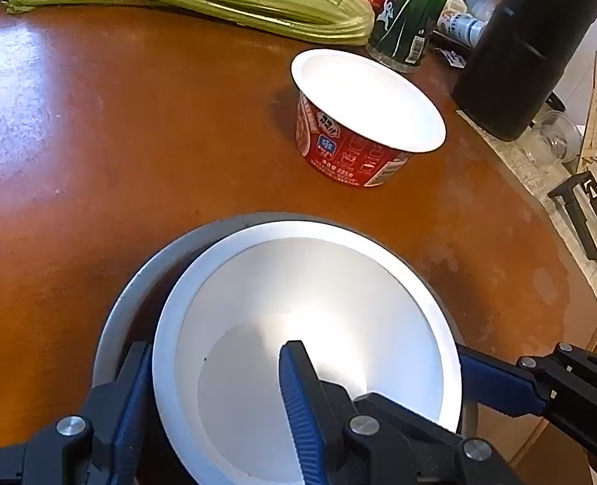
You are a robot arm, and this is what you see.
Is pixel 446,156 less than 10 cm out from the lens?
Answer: No.
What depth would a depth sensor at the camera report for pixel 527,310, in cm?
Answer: Around 25.3 cm.
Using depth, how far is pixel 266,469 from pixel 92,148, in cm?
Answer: Around 20.1 cm.
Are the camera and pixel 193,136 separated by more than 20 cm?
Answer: Yes.
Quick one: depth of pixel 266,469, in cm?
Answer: Around 12.2 cm.
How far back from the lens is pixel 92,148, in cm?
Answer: Around 20.8 cm.
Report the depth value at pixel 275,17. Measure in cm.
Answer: Around 35.2 cm.
